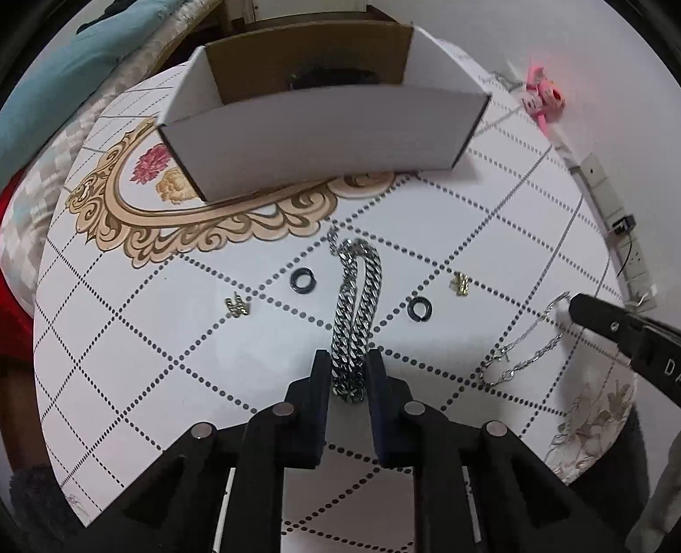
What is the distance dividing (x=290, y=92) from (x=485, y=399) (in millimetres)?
183

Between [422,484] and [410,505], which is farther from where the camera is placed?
[410,505]

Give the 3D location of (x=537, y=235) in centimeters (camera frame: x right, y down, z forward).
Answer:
(14.3, -3.2, 15.7)

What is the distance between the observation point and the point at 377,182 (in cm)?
16.5

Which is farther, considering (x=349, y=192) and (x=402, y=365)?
(x=349, y=192)

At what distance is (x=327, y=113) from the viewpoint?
113mm

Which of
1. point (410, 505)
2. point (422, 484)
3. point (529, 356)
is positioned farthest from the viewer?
point (529, 356)

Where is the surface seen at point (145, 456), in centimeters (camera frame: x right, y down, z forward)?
(-12.0, 10.7, 10.3)

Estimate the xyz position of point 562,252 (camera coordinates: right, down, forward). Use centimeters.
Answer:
(17.0, -2.0, 15.4)

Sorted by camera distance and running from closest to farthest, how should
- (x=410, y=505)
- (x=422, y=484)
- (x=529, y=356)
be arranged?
1. (x=422, y=484)
2. (x=410, y=505)
3. (x=529, y=356)

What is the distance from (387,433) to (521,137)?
27.8cm

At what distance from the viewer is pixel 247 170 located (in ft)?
0.457

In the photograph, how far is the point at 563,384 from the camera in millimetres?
122

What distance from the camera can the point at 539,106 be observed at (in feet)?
1.561

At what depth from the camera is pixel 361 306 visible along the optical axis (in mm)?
138

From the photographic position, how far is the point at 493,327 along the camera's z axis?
0.135 metres

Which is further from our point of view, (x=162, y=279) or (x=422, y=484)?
(x=162, y=279)

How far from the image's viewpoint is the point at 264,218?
0.505 feet

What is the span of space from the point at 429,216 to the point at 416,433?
0.128 m

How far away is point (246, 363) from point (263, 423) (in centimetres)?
6.5

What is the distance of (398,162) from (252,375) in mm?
149

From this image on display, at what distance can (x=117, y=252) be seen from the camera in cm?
14.5
